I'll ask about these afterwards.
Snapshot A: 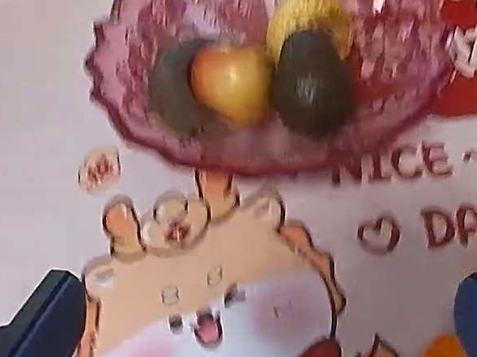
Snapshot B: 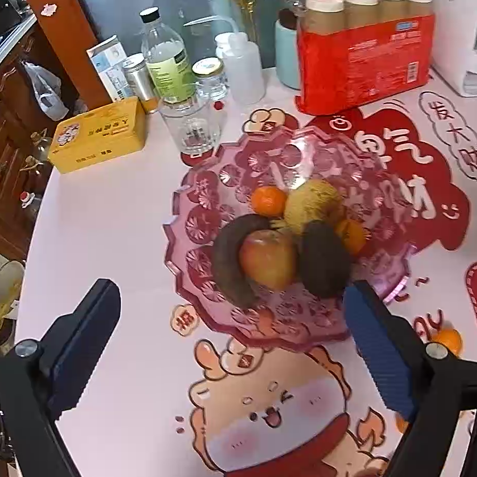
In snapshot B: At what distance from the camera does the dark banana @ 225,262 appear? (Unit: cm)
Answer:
33.2
